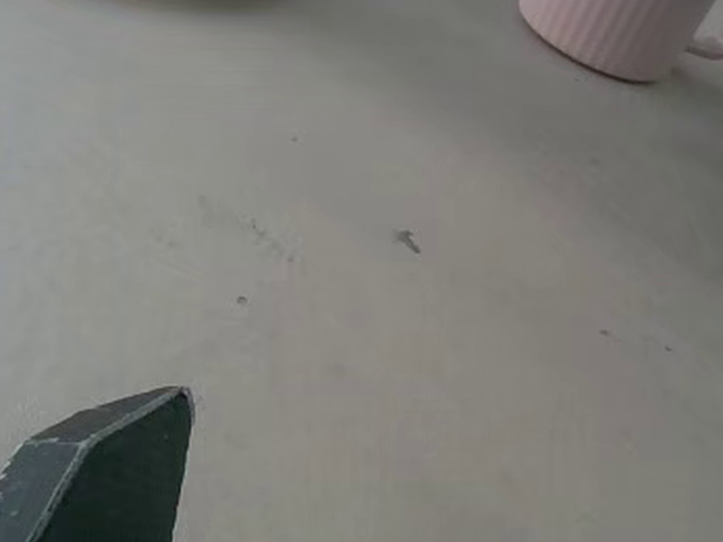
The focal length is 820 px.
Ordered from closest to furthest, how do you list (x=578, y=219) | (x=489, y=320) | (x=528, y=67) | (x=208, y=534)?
1. (x=208, y=534)
2. (x=489, y=320)
3. (x=578, y=219)
4. (x=528, y=67)

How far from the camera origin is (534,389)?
18.3cm

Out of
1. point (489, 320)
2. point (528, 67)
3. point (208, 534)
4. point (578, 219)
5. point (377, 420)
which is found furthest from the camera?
point (528, 67)

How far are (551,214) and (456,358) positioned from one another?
0.077 metres

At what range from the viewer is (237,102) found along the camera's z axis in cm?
23.2

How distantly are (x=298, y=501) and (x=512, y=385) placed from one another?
0.202 ft

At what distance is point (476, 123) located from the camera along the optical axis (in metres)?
0.269

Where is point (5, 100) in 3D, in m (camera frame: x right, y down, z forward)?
(-0.085, -0.040, 0.205)

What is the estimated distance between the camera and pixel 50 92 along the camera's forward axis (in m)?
0.212

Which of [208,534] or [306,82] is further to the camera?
[306,82]

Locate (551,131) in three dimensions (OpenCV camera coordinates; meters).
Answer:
(0.065, -0.047, 0.282)

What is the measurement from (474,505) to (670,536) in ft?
0.146

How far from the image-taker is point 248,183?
20.6 centimetres

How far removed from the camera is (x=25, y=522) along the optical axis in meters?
0.064

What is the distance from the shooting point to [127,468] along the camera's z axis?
81mm

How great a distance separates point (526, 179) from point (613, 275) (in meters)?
0.043

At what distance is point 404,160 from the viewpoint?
0.237 metres

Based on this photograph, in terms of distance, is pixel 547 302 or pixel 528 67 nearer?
pixel 547 302

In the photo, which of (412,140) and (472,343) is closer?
(472,343)

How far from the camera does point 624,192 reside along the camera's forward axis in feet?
0.877

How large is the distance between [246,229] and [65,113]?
0.055m

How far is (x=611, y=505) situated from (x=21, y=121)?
0.525ft

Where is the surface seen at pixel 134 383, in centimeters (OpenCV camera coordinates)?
(-4.2, 2.1, 15.1)
